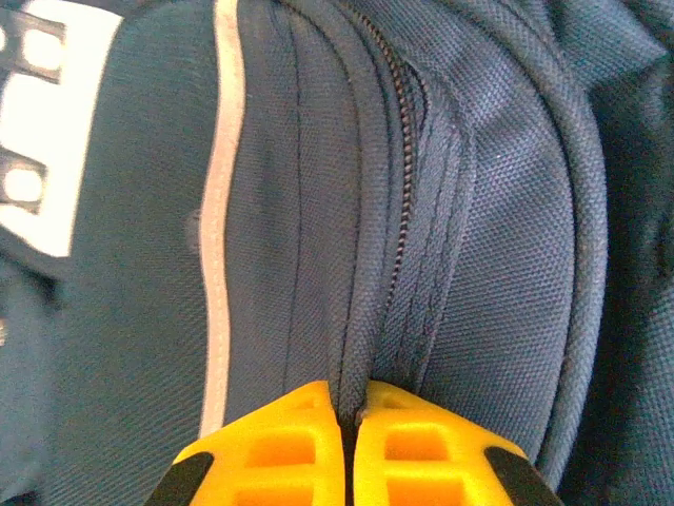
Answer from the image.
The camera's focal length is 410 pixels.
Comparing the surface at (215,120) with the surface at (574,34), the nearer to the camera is the surface at (574,34).
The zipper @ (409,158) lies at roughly eight centimetres from the camera.
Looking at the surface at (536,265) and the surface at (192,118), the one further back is the surface at (192,118).
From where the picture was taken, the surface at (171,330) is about fourteen centimetres away.
